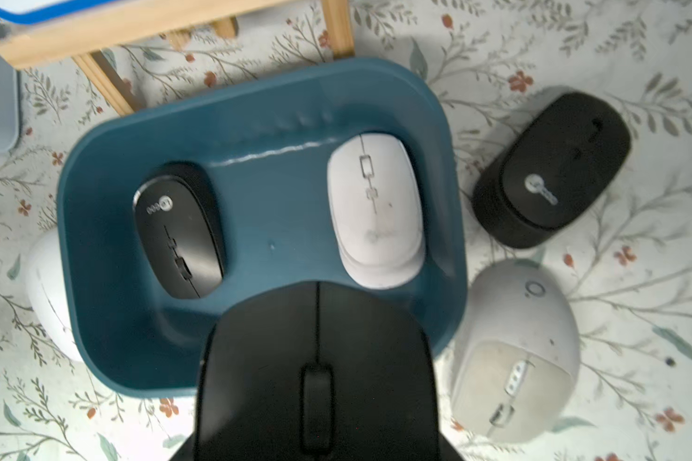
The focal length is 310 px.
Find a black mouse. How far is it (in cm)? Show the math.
Position in the image: (176, 208)
Edges: (141, 240), (220, 222)
Apparent span = √((220 − 141)² + (240 − 222)²) = 81 px
Actual span ≈ 6.0 cm
Distance = focal length × actual span / apparent span = 310 × 6.0 / 81 = 23.0 cm
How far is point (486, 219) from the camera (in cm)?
20.7
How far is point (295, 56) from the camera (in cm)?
24.0
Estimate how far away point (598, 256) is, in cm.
20.9
